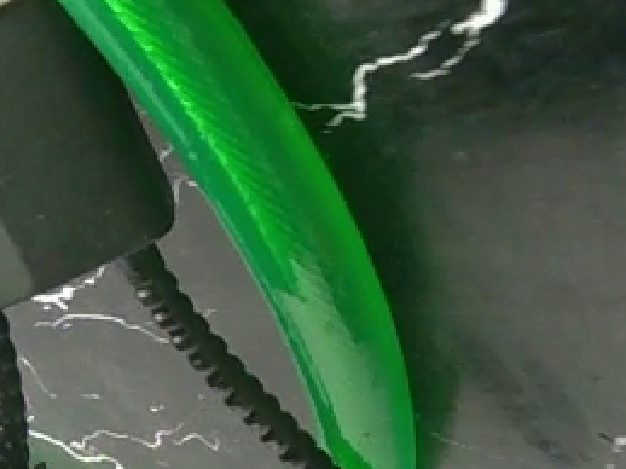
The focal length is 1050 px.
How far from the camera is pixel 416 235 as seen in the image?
123 mm

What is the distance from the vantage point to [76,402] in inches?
8.73

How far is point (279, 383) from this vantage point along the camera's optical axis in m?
0.162

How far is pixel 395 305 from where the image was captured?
0.135m

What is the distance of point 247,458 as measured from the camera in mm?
194

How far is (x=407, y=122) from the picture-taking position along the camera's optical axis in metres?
0.111

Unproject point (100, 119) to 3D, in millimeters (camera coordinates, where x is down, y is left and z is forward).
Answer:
(-12, 23, 112)

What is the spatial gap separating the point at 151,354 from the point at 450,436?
5.7 cm

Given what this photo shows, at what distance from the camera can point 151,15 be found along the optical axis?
0.338 ft

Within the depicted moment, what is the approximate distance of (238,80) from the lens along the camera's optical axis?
108mm

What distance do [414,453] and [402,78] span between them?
6.2 centimetres

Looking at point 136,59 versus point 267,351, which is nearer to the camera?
point 136,59

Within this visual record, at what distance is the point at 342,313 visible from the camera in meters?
0.125

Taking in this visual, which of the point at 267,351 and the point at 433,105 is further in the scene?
the point at 267,351

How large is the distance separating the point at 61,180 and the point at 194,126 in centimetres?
1.6

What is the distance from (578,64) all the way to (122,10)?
40 mm

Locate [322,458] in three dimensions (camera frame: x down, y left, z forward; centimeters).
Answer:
(3.0, -0.1, 14.2)

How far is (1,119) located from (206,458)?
112 mm

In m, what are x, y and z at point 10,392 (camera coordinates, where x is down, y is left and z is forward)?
(0.019, 0.037, 0.125)
